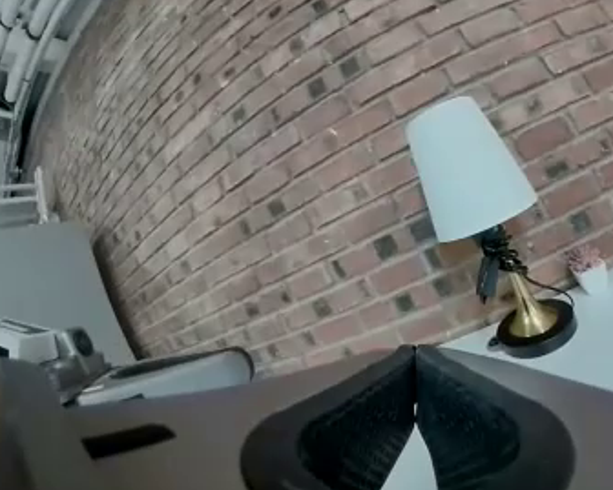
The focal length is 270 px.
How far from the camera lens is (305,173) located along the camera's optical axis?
0.576 meters

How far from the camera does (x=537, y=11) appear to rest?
0.902 feet

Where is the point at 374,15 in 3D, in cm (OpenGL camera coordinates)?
(10.1, 46.1, -43.7)

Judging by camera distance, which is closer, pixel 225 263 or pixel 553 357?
pixel 553 357

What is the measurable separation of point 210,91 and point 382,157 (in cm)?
48.9

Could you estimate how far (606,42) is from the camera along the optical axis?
215 millimetres

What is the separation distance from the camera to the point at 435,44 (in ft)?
1.288

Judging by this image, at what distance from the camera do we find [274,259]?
25.91 inches

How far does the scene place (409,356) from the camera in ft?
0.316

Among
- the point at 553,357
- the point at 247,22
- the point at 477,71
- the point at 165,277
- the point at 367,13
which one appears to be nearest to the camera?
the point at 553,357

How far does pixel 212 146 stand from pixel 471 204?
628 mm

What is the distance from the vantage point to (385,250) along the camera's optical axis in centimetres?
52.2

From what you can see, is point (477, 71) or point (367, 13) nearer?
point (477, 71)

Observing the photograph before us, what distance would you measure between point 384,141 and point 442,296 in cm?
32.2

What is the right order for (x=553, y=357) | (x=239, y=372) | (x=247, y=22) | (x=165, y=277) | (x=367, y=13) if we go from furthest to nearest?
1. (x=165, y=277)
2. (x=247, y=22)
3. (x=367, y=13)
4. (x=553, y=357)
5. (x=239, y=372)

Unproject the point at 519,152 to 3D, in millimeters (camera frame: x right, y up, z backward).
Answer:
(358, 160, -359)

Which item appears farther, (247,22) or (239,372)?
(247,22)

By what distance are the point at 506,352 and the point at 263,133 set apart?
25.14 inches

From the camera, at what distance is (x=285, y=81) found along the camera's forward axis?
56.2cm

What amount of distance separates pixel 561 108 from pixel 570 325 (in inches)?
15.00

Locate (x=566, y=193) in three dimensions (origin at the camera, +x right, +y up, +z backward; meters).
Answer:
(0.441, 0.081, -0.328)

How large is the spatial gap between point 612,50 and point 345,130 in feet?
1.850

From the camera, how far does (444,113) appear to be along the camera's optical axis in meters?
0.292
